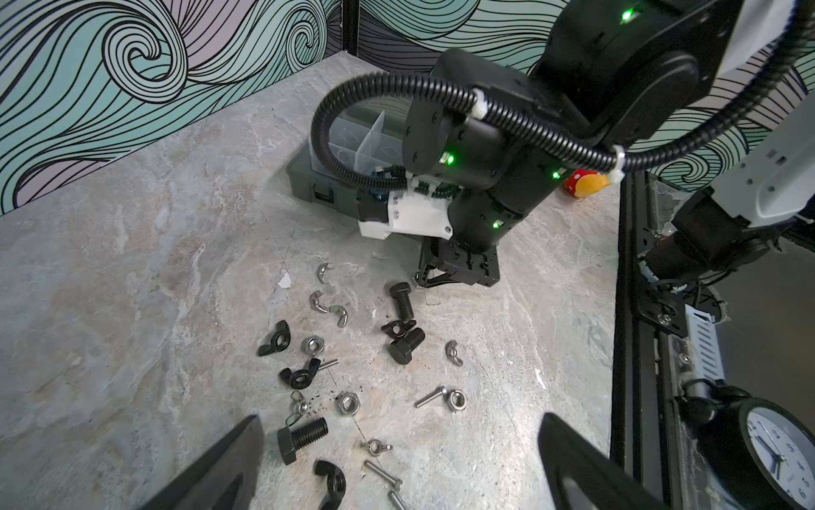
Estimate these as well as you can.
Operator: If you listed the objects in the order a Hebrew reader scans a line, which comes first, the black bolt at (293, 440) or the thin silver screw at (439, 392)?
Robot: the thin silver screw
Operator: If this shot were displayed unmirrored, unlike a selfie preview, is the black bolt at (293, 440) on the left or right of the thin silver screw at (439, 392)?
Robot: left
